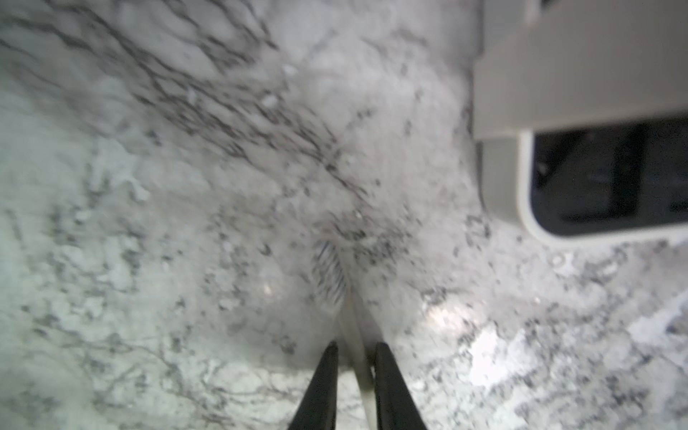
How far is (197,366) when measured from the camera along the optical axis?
8.7 centimetres

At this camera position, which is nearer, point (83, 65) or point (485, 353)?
point (83, 65)

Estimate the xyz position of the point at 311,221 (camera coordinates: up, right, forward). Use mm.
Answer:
(-1, -12, 72)

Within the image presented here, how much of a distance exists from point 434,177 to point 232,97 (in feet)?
0.19

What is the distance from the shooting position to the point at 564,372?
8.4 cm

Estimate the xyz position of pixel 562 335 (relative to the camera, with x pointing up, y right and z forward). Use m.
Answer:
(-0.036, 0.070, 0.080)

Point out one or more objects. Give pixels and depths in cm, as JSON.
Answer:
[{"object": "white brush", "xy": [345, 308], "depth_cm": 7.8}]

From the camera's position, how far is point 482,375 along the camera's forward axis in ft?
0.28

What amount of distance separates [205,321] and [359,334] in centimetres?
5.3

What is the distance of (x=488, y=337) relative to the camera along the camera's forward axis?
8.1 cm

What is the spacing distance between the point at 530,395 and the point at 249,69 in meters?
0.14

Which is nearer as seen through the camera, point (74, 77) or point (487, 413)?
point (74, 77)

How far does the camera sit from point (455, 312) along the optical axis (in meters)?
0.08

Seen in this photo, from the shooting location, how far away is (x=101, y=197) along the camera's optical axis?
71 millimetres

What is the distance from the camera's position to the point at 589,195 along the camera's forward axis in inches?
2.41

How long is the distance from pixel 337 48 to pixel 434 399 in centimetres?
11.1

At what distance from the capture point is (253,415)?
9.3 cm
